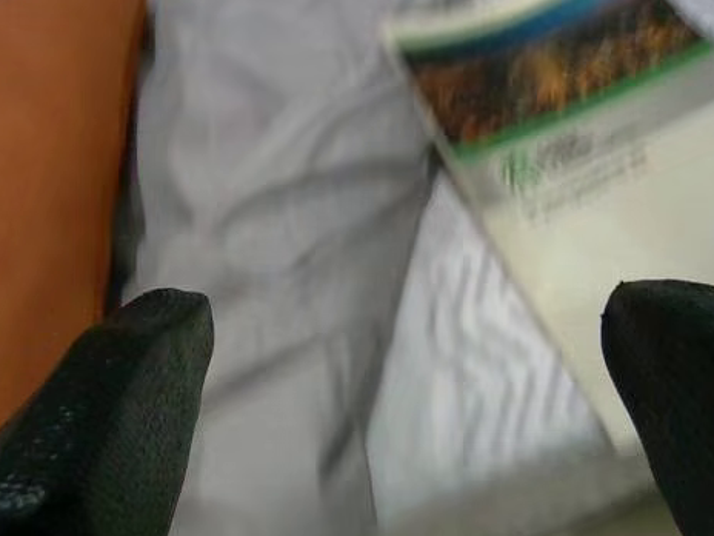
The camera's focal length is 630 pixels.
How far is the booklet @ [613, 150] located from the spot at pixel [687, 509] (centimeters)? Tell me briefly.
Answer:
Around 32.8cm.
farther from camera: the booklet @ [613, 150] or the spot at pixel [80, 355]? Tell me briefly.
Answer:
The booklet @ [613, 150] is more distant.
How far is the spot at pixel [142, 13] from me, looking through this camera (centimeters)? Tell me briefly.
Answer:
It's roughly 45.5cm from the lens.
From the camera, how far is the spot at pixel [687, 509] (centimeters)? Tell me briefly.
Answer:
Close to 7.7cm.
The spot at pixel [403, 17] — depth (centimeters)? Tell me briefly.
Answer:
About 39.5cm.
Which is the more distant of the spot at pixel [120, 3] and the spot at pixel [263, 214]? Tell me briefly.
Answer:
The farther one is the spot at pixel [120, 3].
